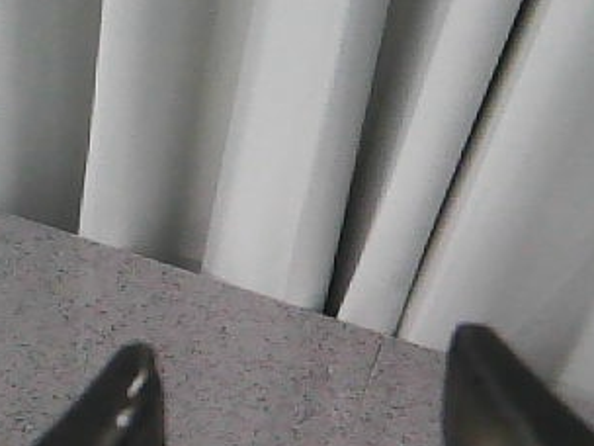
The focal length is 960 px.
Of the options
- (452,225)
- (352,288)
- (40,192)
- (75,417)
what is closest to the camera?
(75,417)

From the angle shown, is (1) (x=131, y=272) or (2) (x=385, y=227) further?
(1) (x=131, y=272)

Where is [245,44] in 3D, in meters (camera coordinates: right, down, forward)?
(-0.033, -0.113, 0.602)

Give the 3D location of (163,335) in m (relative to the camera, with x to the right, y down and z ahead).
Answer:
(-0.086, 0.072, 0.630)

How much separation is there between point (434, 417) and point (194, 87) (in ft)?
0.858

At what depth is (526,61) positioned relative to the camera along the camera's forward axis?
540 millimetres

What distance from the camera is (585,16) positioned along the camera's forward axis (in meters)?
0.516

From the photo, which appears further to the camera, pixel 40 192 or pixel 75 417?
pixel 40 192

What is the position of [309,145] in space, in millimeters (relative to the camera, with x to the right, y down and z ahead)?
(8, -48, 600)

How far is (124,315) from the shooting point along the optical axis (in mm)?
639

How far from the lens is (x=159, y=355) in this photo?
61.4cm

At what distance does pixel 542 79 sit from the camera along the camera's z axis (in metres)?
0.539

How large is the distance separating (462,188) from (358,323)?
13.0 centimetres

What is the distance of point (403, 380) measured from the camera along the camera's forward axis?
0.633m

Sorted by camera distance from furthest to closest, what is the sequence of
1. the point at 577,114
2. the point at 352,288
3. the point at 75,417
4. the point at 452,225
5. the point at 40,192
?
the point at 40,192 → the point at 352,288 → the point at 452,225 → the point at 577,114 → the point at 75,417

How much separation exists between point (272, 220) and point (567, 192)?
0.628 ft

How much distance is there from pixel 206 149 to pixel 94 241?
0.362ft

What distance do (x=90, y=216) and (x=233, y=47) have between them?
172mm

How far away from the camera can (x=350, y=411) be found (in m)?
0.603

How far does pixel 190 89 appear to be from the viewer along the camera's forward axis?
635 millimetres

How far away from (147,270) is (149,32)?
175mm

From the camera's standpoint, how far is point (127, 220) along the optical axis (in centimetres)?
68.4

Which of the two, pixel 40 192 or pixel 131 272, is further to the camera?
pixel 40 192
